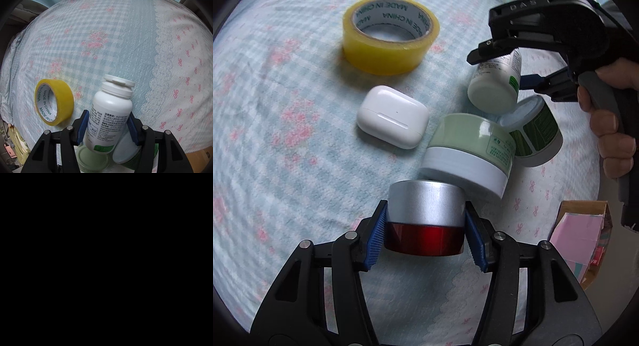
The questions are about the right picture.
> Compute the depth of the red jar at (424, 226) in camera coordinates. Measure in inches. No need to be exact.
3
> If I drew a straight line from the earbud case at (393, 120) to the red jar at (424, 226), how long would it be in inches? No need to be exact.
3
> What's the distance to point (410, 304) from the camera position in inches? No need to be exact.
4
